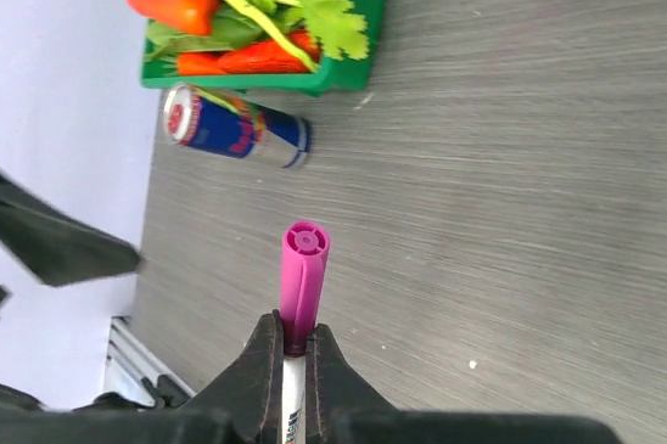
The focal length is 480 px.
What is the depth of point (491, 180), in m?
0.330
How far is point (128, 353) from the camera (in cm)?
78.1
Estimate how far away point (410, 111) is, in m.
0.380
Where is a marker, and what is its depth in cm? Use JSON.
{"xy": [306, 241], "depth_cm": 10.8}
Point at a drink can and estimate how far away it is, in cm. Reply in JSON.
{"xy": [211, 122], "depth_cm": 39.1}
